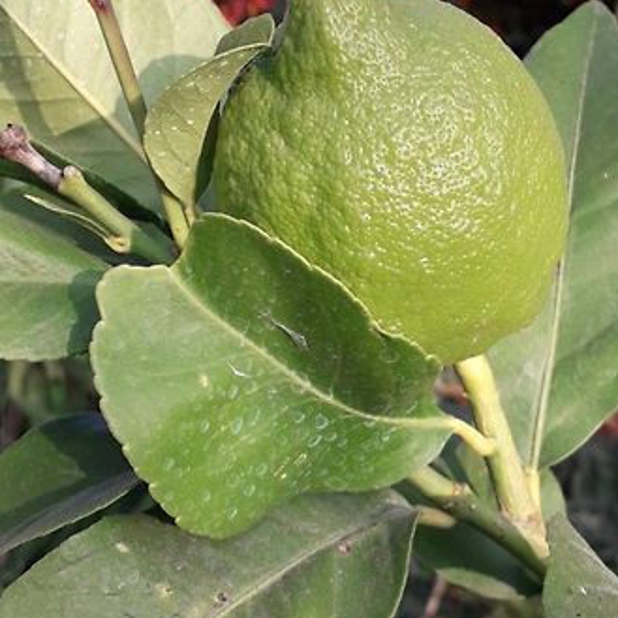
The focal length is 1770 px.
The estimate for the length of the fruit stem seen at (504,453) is 4.1 centimeters.
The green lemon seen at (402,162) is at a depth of 28.9 centimeters.
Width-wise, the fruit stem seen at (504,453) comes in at 0.6 centimeters.
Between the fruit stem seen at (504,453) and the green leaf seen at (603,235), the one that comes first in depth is the fruit stem.
